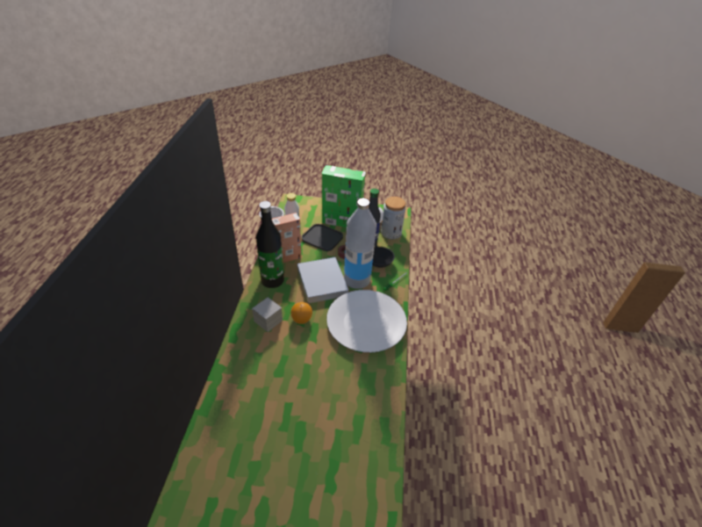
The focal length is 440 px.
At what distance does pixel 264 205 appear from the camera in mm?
1248

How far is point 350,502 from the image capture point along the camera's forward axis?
0.969 m

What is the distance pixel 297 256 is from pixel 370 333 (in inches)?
15.70

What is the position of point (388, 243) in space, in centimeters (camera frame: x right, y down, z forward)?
(13.6, -7.2, 161.9)

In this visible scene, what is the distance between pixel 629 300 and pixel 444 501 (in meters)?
1.305

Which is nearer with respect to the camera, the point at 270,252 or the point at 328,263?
the point at 270,252

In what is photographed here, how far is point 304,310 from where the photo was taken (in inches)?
50.90

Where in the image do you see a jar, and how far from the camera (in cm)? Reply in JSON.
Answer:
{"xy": [393, 217], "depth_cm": 156.3}

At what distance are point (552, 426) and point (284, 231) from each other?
1392 mm

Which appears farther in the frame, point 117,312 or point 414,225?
point 414,225

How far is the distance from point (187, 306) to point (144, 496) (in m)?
0.622

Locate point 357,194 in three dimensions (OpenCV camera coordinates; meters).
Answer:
(0.023, -0.243, 1.564)

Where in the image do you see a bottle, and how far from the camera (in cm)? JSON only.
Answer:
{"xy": [269, 249], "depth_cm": 131.6}

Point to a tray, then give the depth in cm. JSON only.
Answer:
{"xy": [322, 237], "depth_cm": 162.1}

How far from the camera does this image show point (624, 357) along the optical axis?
84.51 inches

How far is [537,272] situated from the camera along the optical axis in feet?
8.392

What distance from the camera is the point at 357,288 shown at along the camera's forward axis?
4.739 ft

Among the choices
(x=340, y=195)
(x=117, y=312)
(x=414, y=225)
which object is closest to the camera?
(x=117, y=312)

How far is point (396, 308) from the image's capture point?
4.483 ft

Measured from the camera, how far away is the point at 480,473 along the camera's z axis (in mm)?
1704

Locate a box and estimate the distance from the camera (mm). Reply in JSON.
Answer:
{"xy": [340, 194], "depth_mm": 1581}
